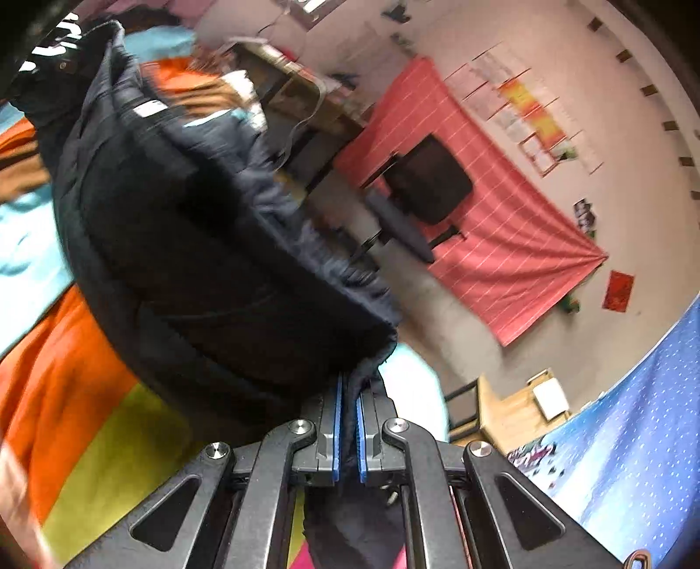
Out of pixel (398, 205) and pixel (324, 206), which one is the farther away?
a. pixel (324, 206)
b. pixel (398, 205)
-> a. pixel (324, 206)
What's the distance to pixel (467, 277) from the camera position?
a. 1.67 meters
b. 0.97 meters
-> a. 1.67 meters
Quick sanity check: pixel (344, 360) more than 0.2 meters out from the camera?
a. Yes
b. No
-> b. No
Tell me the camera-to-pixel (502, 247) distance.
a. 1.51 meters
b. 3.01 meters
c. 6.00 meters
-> a. 1.51 meters
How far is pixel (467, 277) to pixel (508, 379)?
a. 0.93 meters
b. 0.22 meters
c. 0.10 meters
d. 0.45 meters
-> a. 0.93 meters
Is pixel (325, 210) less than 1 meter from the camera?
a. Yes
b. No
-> b. No
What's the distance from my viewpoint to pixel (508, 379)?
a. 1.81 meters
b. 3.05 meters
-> a. 1.81 meters
